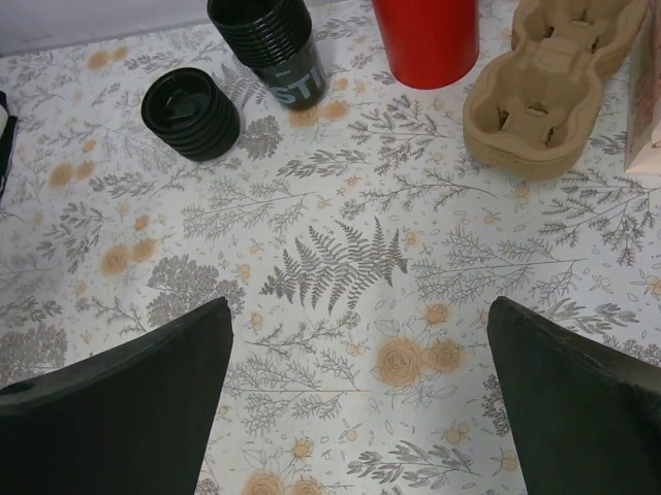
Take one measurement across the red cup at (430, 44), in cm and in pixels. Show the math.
Real size ~ 10.1 cm
Opposite edges: (384, 44), (478, 44)
Size in the image = 478 - 384 = 94 px
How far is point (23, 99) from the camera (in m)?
0.696
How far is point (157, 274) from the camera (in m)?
0.513
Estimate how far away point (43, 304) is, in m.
0.541
